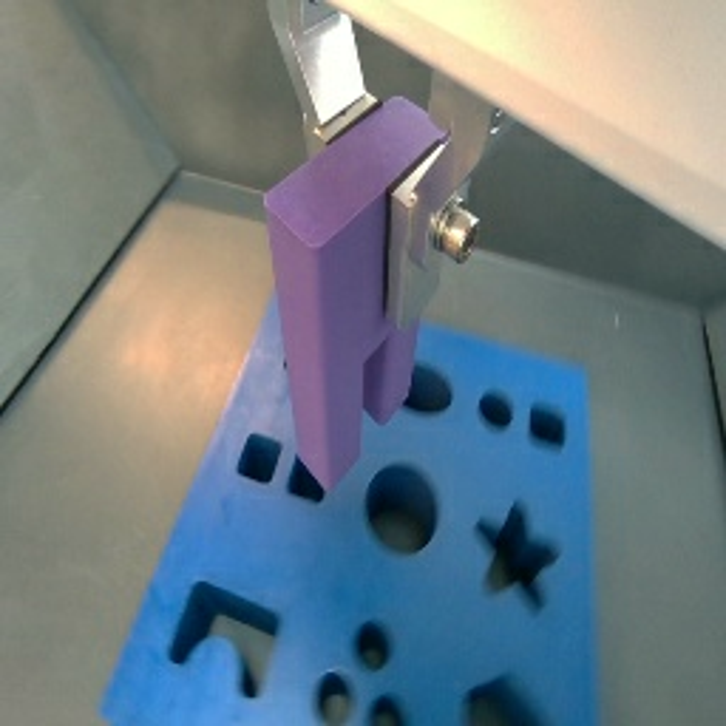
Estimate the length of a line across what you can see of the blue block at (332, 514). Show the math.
Actual size ≈ 23.8 cm
Endpoints: (180, 514), (591, 514)
Apparent size = 591 - 180 = 411 px
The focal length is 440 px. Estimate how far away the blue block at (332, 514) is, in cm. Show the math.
Depth = focal length × actual size / apparent size = 440 × 23.8 / 411 = 25.5 cm
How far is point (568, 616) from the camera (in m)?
0.230
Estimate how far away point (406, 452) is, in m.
0.274
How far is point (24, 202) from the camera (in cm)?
37.5
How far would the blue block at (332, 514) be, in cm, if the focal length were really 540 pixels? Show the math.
Depth = focal length × actual size / apparent size = 540 × 23.8 / 411 = 31.3 cm
